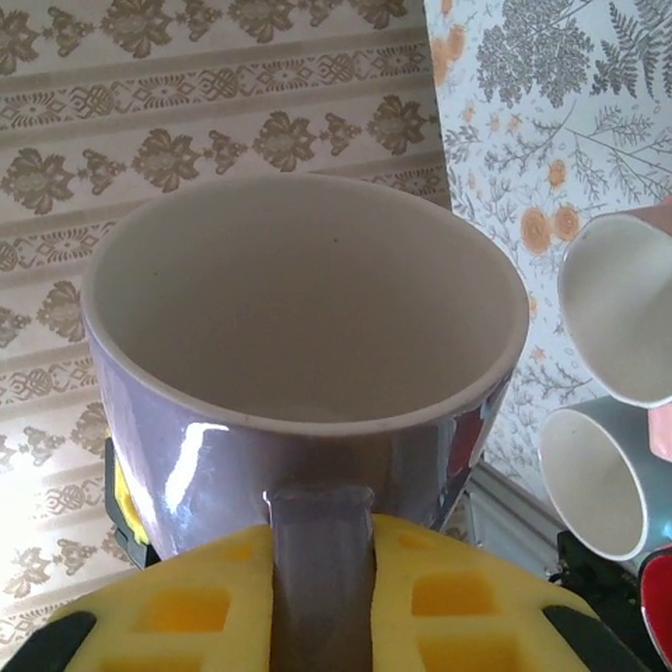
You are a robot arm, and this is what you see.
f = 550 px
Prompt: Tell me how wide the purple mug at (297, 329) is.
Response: That'd be about 3.0 inches.

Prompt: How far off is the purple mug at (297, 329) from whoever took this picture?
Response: It's 6.3 inches away.

